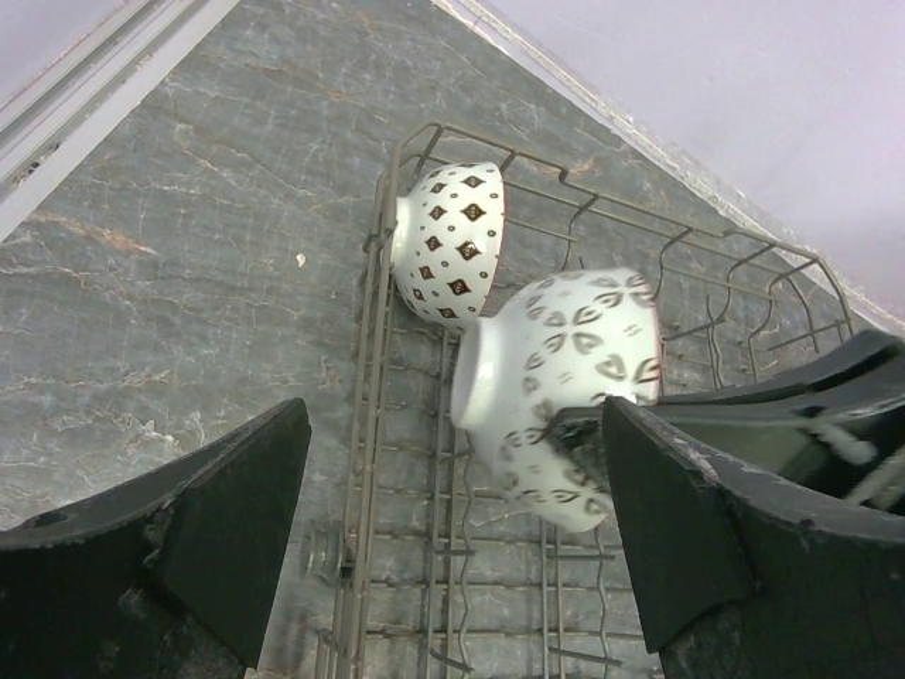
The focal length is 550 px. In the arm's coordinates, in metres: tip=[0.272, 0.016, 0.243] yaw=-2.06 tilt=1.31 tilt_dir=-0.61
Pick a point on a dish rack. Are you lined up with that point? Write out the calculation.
Dish rack: pixel (457, 586)
Where the gripper would land if lowered straight down: (300, 502)
Gap right in the image ≈ 0.108 m
Gap up in the image ≈ -0.050 m
Image right, in the arm's axes = (cos(yaw), sin(yaw)) = (cos(-2.06), sin(-2.06)) = (-0.470, -0.883)
Image up, in the arm's axes = (-sin(yaw), cos(yaw)) = (0.883, -0.470)
Move = gap right × image right + gap up × image up = 0.108 × (-0.470, -0.883) + (-0.050) × (0.883, -0.470) = (-0.095, -0.072) m
New position = tip + move = (0.272, 0.016) + (-0.095, -0.072) = (0.177, -0.056) m
Length of the move = √((-0.095)² + (-0.072)²) = 0.119 m
Lined up (within 0.02 m)? 0.119 ≥ 0.02, so no
